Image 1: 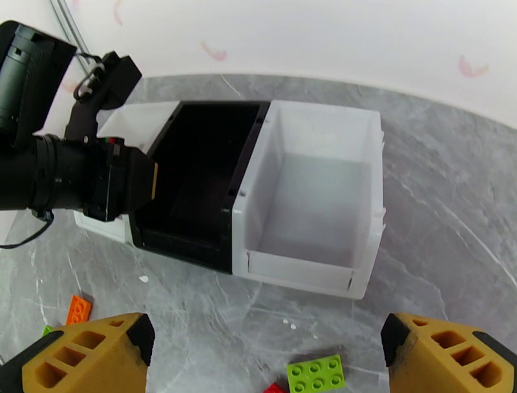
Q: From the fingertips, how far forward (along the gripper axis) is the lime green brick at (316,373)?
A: Close to 1.7 inches.
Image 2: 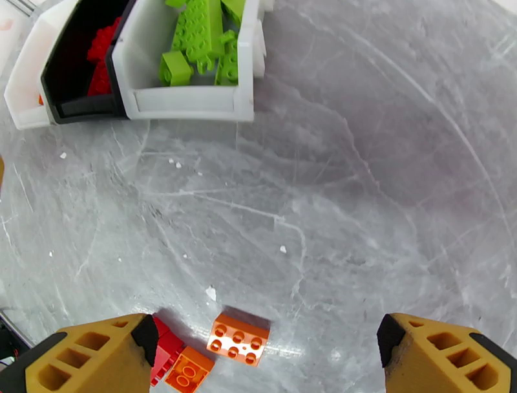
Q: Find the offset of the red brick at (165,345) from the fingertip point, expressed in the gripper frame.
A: It's 3.6 inches to the left, 5.0 inches down and 2.5 inches forward.
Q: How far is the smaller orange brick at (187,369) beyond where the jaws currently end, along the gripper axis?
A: Roughly 2.1 inches ahead of the tips.
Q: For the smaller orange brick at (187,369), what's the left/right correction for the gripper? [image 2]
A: Approximately 3.0 inches to the left.
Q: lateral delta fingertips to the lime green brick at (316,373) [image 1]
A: Should be 1.7 inches to the right.
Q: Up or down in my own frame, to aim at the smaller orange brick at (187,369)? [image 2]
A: It's down.
